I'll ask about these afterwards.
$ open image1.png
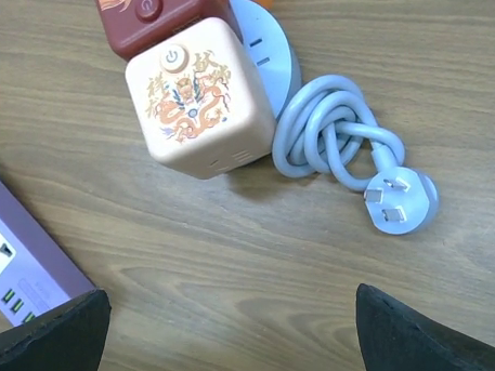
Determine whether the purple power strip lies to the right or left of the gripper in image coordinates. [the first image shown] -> left
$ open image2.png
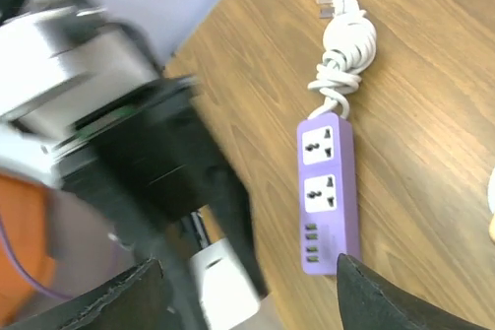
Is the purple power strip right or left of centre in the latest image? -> right
